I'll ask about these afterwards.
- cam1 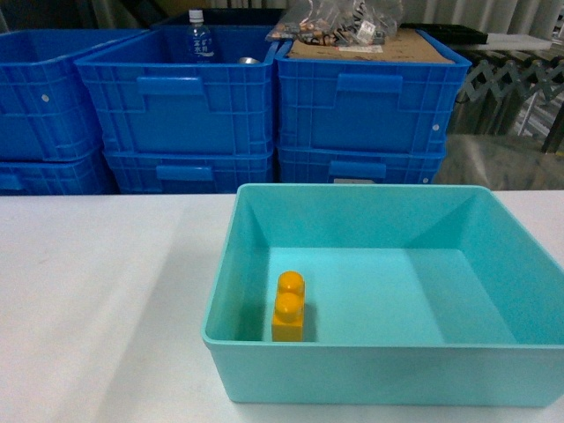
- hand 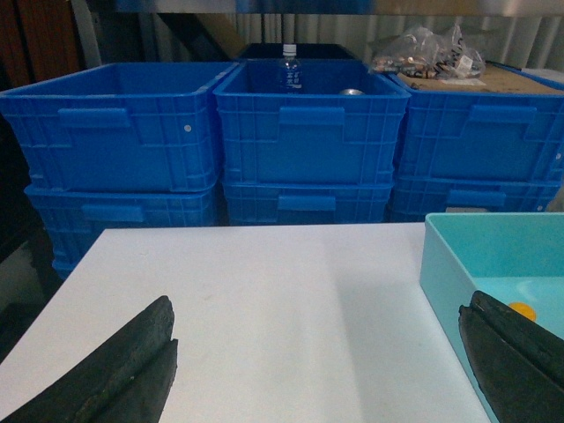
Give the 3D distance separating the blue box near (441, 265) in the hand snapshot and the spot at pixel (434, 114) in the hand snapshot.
32.2 cm
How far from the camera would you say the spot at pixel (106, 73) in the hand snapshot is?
80.3 cm
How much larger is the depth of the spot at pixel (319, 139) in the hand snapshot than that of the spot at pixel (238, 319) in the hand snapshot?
16.5 cm
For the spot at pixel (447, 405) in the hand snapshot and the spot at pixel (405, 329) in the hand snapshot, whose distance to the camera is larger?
the spot at pixel (405, 329) in the hand snapshot
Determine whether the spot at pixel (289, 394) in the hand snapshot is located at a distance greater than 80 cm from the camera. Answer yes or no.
no
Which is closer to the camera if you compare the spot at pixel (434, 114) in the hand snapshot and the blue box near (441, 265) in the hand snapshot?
the blue box near (441, 265) in the hand snapshot
